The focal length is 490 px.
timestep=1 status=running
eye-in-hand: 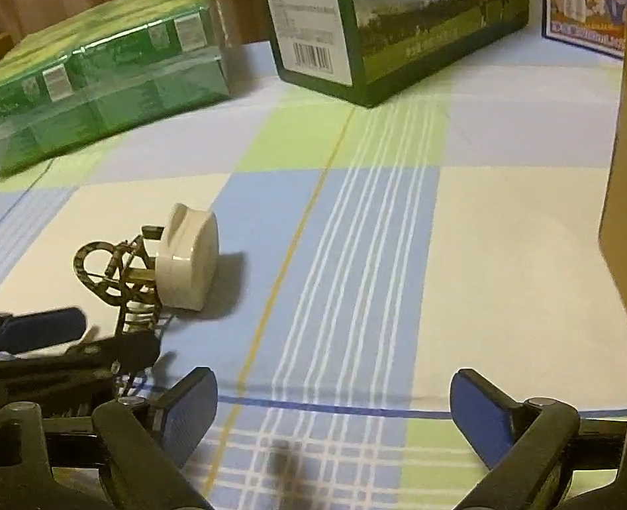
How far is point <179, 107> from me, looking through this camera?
44.0 cm
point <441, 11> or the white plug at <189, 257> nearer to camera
the white plug at <189, 257>
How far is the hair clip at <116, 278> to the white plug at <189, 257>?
4.1 cm
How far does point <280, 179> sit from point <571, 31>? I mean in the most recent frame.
34.4 cm
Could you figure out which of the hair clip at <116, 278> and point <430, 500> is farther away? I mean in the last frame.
the hair clip at <116, 278>
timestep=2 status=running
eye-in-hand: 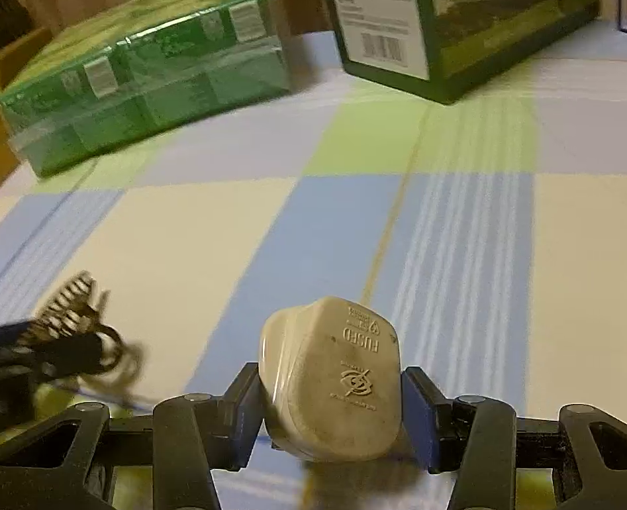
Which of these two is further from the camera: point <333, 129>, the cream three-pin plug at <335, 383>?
point <333, 129>
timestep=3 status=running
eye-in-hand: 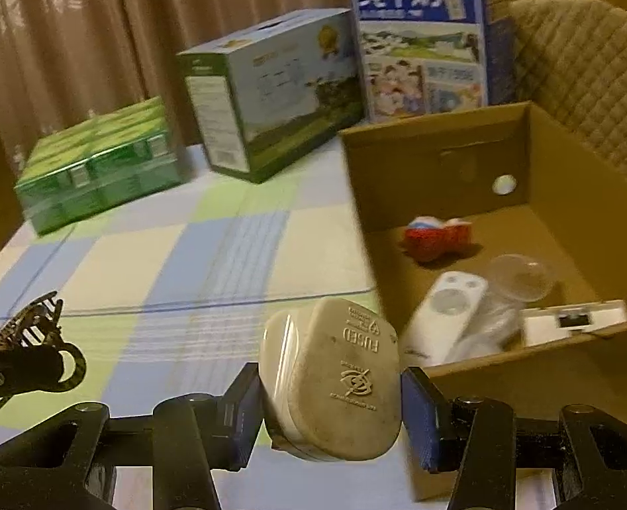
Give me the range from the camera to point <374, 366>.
13.5 cm
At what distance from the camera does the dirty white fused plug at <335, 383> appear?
12.6 cm
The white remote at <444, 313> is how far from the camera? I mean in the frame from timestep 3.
37.2 cm
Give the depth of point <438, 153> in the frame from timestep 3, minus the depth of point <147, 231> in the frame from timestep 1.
26.2 cm
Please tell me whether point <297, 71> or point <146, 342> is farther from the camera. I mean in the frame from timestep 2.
point <297, 71>
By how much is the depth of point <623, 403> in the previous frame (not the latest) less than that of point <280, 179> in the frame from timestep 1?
17.5 cm
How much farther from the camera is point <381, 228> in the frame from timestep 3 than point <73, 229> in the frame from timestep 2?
21.5 cm
